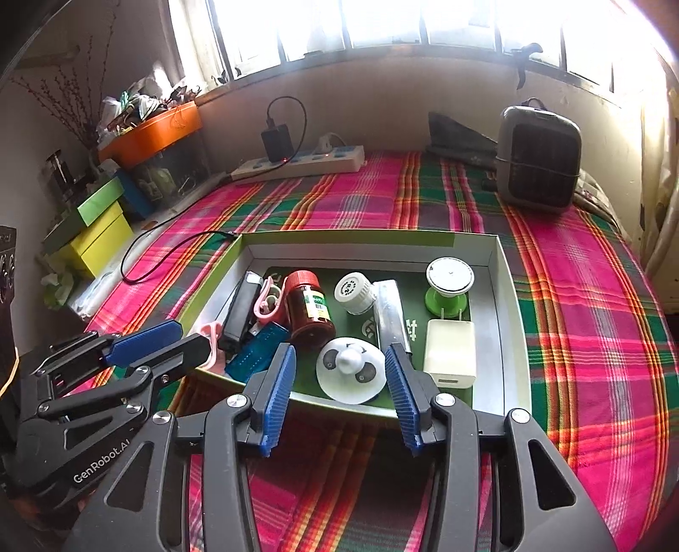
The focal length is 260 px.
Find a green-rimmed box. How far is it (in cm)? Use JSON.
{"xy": [399, 255], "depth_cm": 22.1}
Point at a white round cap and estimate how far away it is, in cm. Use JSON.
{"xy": [354, 292], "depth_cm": 18.3}
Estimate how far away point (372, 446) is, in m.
0.132
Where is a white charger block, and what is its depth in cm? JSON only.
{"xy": [451, 345], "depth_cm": 14.6}
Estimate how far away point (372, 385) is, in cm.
14.5
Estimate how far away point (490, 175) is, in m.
0.342
